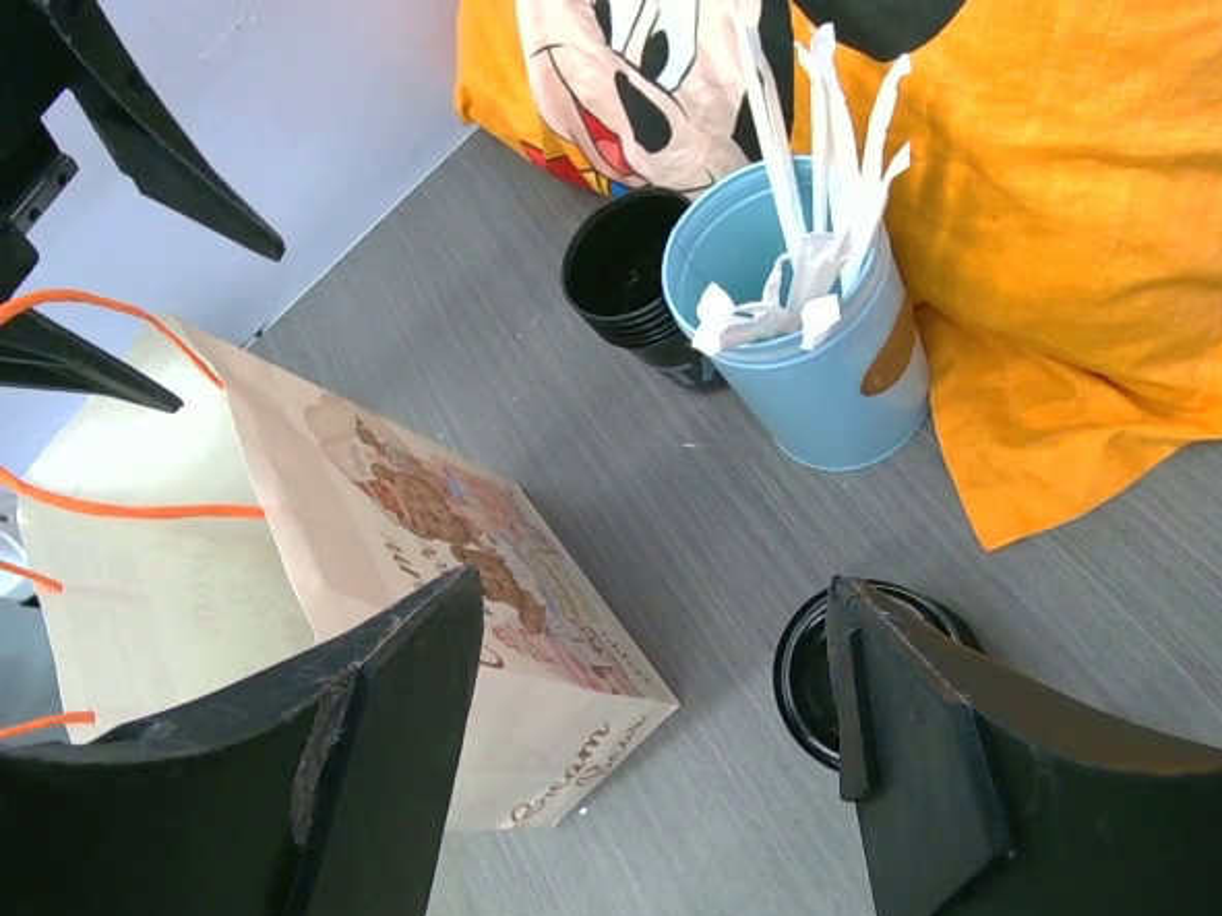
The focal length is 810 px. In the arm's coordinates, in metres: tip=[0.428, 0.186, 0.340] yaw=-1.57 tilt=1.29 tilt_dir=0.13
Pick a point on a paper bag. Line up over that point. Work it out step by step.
Paper bag: at (172, 608)
Where the gripper would land: (906, 747)
Error right in the picture ≈ -0.319 m
Error up in the picture ≈ 0.057 m
Picture right, in the arm's axes = (cos(yaw), sin(yaw)) = (cos(-1.57), sin(-1.57)) = (0.001, -1.000)
Picture up, in the arm's axes = (-sin(yaw), cos(yaw)) = (1.000, 0.001)
Move = error right × picture right + error up × picture up = -0.319 × (0.001, -1.000) + 0.057 × (1.000, 0.001) = (0.057, 0.319) m
Goal = tip + move = (0.428, 0.186) + (0.057, 0.319) = (0.485, 0.505) m
Distance to move = √(0.057² + 0.319²) = 0.324 m
Already lined up (within 0.02 m)? 0.324 ≥ 0.02, so no
